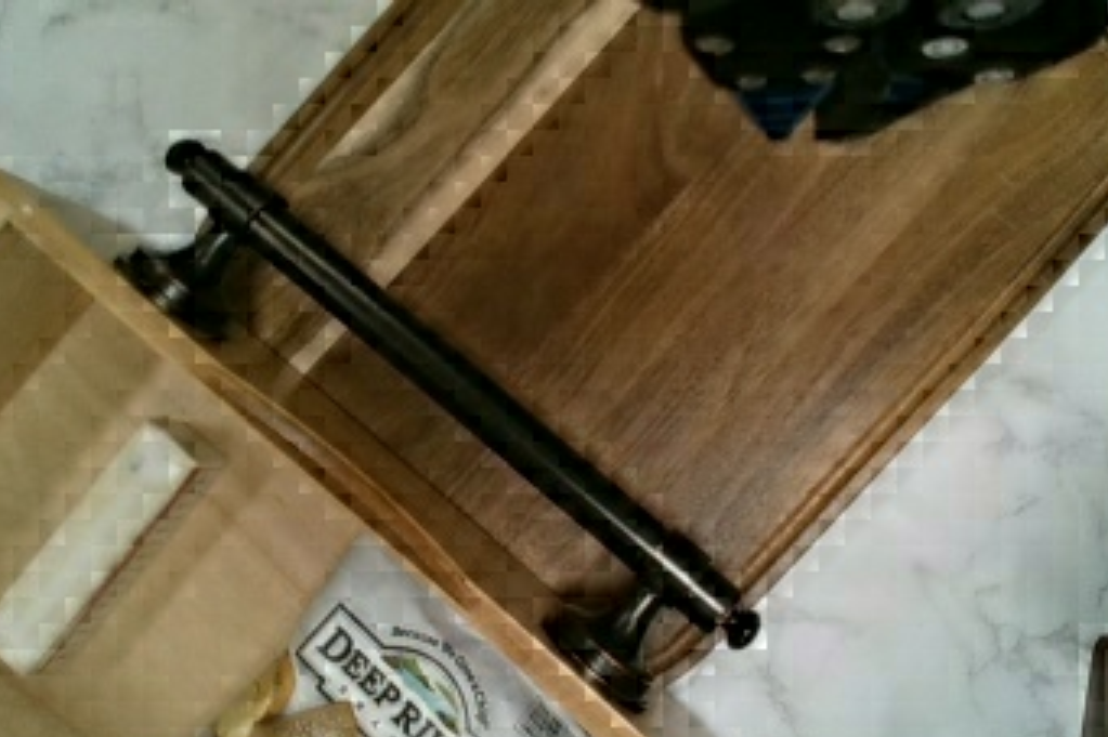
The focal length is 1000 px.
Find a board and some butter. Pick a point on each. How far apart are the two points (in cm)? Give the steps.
Board: at (755, 293), depth ≈ 45.2 cm
Butter: at (86, 547), depth ≈ 42.7 cm
Gap in the image plane ≈ 30.8 cm
Depth gap = 45.2 - 42.7 = 2.5 cm
Straight-line distance = √(gap in the image plane² + depth gap²) = √(30.8² + 2.5²) = 30.9 cm
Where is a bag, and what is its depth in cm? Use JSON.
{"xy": [404, 699], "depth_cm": 41.2}
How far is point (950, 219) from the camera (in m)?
0.446
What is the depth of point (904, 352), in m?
0.442
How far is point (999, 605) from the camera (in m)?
0.451
